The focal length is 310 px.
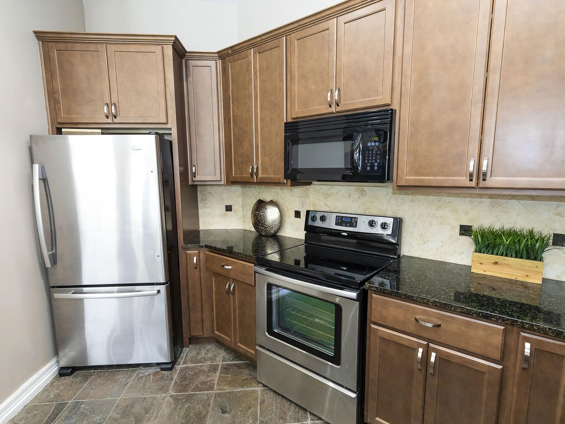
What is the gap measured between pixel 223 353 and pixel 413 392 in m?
1.57

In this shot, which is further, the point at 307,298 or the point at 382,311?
the point at 307,298

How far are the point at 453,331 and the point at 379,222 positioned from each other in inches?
33.7

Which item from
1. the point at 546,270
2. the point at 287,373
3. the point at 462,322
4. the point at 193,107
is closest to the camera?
the point at 462,322

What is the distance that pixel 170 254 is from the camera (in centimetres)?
236

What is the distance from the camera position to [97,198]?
214cm

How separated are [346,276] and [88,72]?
7.39 feet

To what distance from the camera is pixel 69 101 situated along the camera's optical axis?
2288mm

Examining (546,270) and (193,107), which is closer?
(546,270)

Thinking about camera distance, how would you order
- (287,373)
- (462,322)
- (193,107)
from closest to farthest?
(462,322)
(287,373)
(193,107)

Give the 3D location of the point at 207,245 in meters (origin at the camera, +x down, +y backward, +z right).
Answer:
(0.26, -2.44, -0.57)

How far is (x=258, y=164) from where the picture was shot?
7.79ft

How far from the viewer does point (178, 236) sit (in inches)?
98.4

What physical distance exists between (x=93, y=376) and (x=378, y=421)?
200 centimetres

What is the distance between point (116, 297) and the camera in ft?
7.40

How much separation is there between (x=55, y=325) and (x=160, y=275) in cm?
83

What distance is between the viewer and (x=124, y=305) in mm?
2275

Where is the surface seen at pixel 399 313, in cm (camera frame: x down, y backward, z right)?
(48, -147, 55)

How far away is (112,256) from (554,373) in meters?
2.44

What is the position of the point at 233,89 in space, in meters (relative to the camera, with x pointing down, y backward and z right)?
(-0.96, -2.47, -0.38)

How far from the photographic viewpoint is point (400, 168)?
1685 mm

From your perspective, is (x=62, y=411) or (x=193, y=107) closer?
(x=62, y=411)

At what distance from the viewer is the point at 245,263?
85.2 inches
